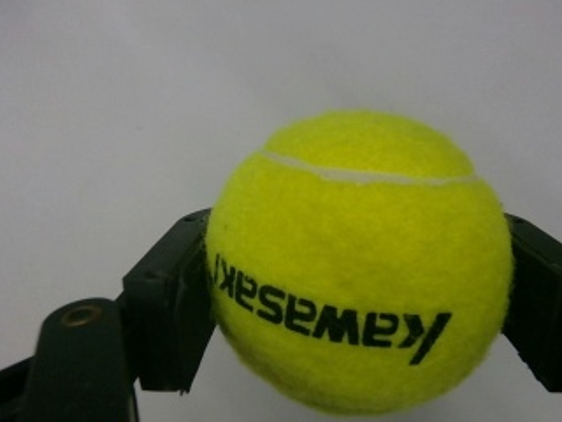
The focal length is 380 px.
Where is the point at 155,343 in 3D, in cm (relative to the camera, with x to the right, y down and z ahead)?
(-2.3, 2.4, 7.2)

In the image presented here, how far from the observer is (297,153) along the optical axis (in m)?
0.072

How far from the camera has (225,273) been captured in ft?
0.245

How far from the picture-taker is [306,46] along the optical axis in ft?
0.671

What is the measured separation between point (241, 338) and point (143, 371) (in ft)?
0.062

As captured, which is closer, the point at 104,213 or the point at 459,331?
the point at 459,331

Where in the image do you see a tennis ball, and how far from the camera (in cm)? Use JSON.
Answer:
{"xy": [359, 264], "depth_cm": 6.2}

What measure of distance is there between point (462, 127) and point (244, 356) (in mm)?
162

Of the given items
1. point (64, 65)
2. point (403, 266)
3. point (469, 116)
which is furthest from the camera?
point (64, 65)

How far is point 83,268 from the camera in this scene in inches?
7.13

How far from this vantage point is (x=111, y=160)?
19.5cm

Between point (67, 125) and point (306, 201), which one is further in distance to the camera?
point (67, 125)

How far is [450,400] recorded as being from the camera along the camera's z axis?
15.1 centimetres

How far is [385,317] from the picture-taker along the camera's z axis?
62 mm

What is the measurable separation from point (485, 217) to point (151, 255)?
65 millimetres

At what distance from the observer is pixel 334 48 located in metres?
0.203

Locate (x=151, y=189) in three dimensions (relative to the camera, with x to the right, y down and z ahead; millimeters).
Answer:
(-61, -10, 189)
